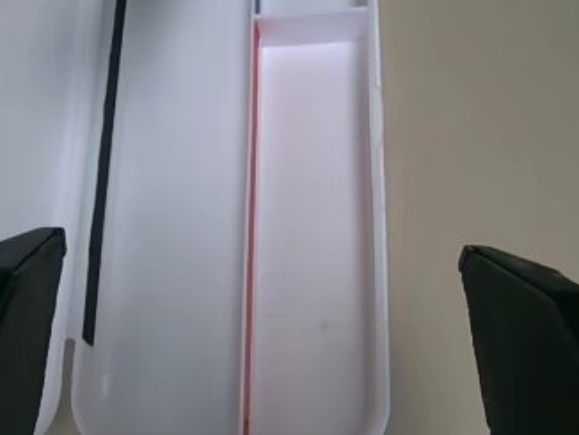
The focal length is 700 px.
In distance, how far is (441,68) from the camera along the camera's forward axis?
0.227m

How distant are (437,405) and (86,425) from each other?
0.097m

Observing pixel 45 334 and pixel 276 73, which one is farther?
pixel 276 73

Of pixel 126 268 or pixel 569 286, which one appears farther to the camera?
pixel 126 268

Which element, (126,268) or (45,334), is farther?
(126,268)

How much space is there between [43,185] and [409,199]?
10.8 cm

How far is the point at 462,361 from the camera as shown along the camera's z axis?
0.644ft

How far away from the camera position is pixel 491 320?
0.369 feet

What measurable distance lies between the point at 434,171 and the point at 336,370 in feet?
0.219

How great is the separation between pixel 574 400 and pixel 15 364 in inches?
2.84

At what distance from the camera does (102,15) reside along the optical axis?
0.229 metres

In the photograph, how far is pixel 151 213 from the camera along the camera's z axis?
0.698 ft

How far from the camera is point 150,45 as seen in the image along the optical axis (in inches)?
9.18

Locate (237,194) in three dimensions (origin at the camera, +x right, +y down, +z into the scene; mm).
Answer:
(-16, -7, 214)

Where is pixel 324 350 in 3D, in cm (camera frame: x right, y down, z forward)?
(0.9, 3.7, 19.8)

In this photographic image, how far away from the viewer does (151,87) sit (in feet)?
0.747

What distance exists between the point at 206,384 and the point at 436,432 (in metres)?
0.063

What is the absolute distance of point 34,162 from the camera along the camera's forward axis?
0.651 ft

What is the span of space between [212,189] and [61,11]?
7.5cm

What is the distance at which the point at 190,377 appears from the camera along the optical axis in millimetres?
196

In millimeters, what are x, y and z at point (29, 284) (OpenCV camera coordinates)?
(-38, 10, 99)
